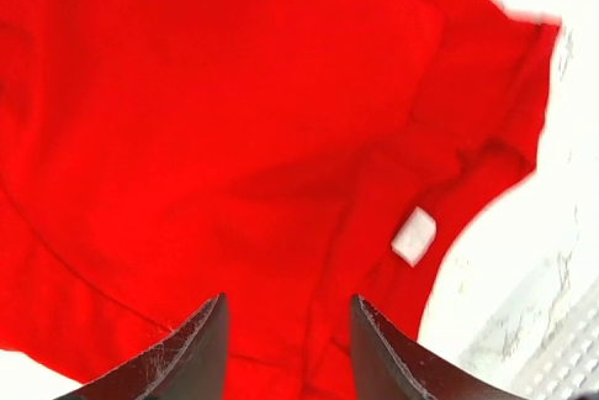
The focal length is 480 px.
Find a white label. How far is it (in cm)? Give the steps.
Pixel: (415, 237)
Edges: (401, 257), (430, 216)
Span in pixels = sqrt((430 - 401)^2 + (257 - 216)^2) = 50 px
Real span ≈ 2.9 cm
Distance from the camera = focal length * real span / span in pixels = 480 * 2.9 / 50 = 27.8 cm
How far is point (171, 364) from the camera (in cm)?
9.3
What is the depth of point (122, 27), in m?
0.214
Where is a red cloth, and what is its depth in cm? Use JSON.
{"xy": [174, 154], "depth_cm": 22.8}
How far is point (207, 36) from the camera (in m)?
0.223
